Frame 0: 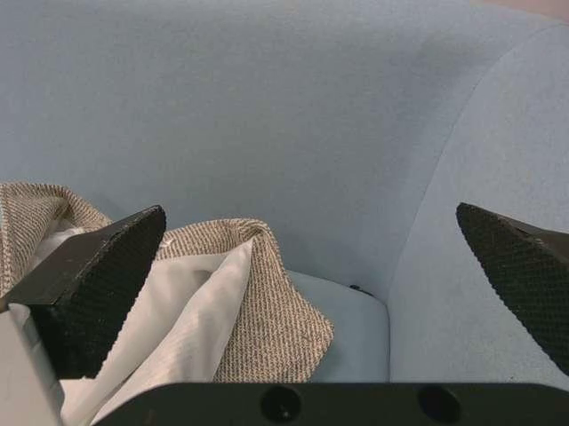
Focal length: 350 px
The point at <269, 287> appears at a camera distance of 0.348 m.
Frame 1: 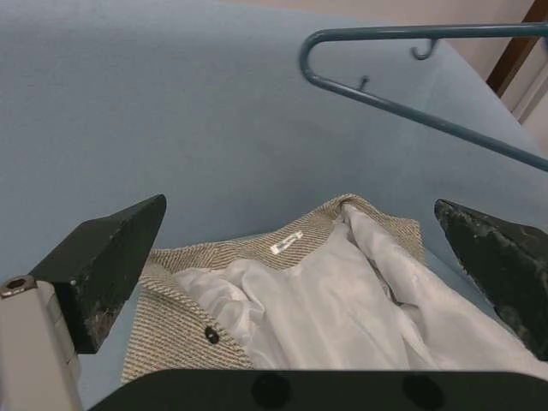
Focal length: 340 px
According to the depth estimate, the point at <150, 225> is 0.112 m from the camera.
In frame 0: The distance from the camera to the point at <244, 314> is 0.332 m.
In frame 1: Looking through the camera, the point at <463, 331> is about 0.412 m away.
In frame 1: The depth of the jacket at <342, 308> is 0.455 m.
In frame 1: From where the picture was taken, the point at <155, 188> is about 0.457 m away.
